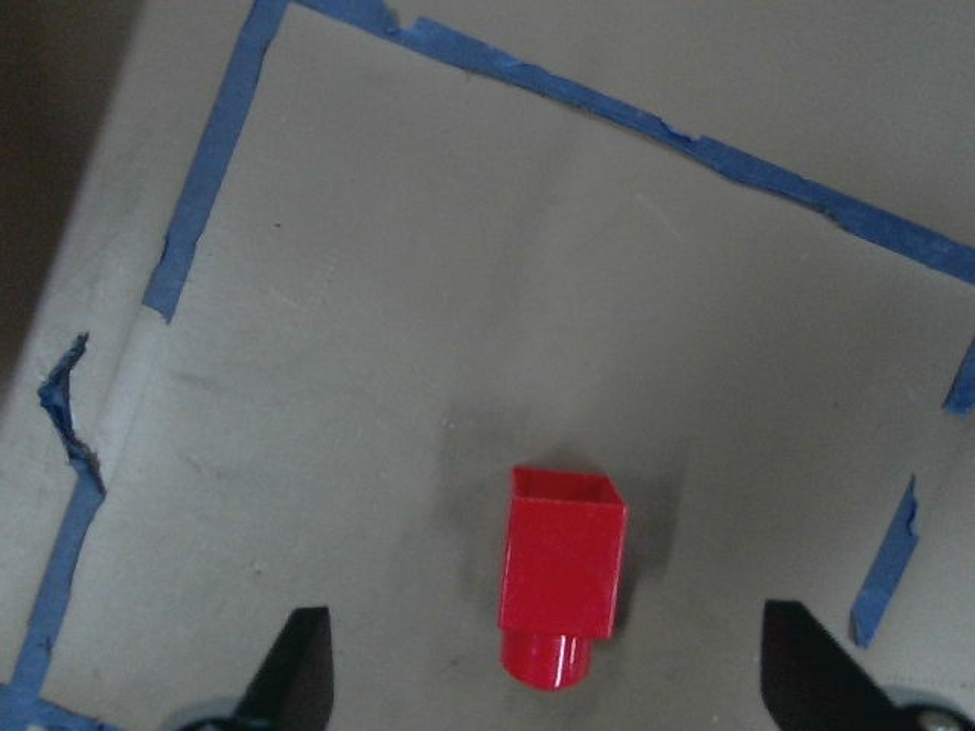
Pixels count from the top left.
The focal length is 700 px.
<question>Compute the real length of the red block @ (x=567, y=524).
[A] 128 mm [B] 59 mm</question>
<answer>B</answer>
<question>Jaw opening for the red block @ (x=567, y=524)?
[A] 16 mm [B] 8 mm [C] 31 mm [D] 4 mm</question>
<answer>C</answer>
